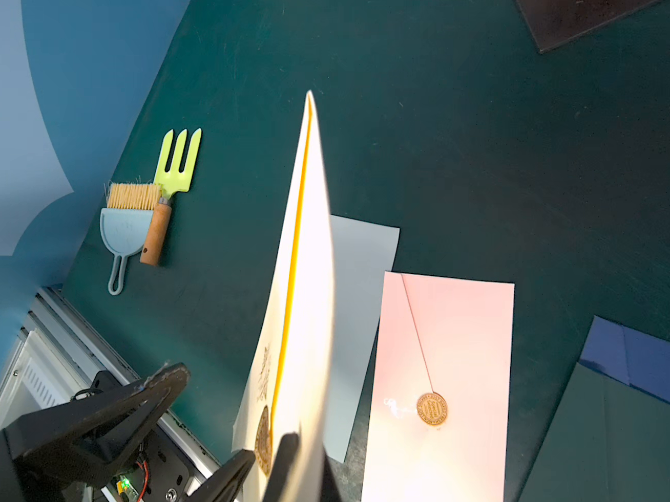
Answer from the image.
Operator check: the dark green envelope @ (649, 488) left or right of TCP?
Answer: Hmm, right.
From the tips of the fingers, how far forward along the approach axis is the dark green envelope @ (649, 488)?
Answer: Estimated 0.089 m.
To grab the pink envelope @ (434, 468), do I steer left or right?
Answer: Confirmed: right.
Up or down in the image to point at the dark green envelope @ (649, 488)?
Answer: Down, as the camera sees it.
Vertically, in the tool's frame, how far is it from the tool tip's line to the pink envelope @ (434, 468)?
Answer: Shift 0.197 m down to line up.
